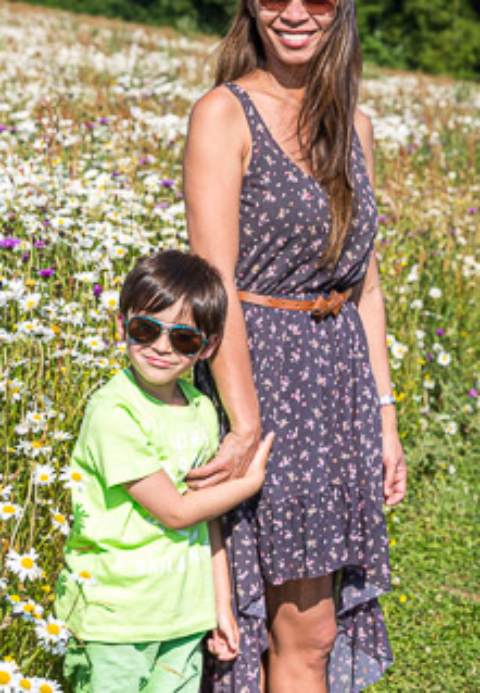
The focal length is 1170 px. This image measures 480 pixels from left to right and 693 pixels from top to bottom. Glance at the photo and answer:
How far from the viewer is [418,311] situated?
256 inches

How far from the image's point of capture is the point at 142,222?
524 centimetres

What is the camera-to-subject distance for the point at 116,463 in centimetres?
247

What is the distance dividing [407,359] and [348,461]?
3277 millimetres

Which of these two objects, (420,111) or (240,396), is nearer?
(240,396)

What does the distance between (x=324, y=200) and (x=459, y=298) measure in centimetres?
453

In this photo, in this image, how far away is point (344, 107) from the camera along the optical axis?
2.74m

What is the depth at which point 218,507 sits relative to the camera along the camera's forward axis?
2.53m

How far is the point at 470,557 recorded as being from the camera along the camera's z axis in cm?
525

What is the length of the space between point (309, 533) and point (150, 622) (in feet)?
1.47

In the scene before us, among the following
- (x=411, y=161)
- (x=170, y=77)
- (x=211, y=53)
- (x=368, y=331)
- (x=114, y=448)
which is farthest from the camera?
(x=211, y=53)

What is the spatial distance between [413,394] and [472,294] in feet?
5.14

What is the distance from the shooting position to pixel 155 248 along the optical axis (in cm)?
482

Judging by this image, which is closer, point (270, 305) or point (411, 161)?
point (270, 305)

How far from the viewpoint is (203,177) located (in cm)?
257

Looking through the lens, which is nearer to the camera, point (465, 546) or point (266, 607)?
point (266, 607)

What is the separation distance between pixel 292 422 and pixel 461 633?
2.17 metres

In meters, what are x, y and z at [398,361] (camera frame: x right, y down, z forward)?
(0.82, 0.08, 5.99)

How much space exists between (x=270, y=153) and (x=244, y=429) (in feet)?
2.06

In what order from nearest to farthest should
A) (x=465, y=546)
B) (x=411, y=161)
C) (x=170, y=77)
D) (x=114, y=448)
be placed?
1. (x=114, y=448)
2. (x=465, y=546)
3. (x=411, y=161)
4. (x=170, y=77)

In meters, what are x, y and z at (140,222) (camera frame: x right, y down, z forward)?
(-0.44, -0.55, 5.18)

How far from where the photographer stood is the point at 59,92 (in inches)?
344

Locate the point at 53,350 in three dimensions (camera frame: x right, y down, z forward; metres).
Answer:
(-0.63, 0.01, 3.97)
